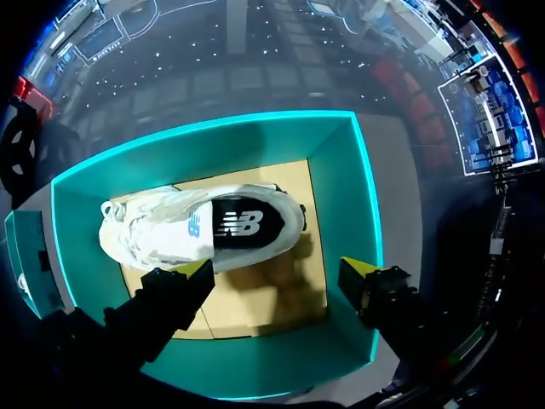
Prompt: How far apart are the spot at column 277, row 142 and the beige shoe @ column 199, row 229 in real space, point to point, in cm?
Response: Just about 11.5 cm.

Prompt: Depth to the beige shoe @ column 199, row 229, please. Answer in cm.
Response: Estimated at 15.4 cm.

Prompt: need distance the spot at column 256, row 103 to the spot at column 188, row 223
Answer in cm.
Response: Estimated: 22.7 cm.

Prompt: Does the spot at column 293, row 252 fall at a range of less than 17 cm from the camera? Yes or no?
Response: No.

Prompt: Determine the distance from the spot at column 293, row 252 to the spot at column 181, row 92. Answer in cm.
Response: About 33.7 cm apart.

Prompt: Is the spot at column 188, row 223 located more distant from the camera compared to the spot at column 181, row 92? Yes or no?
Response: No.

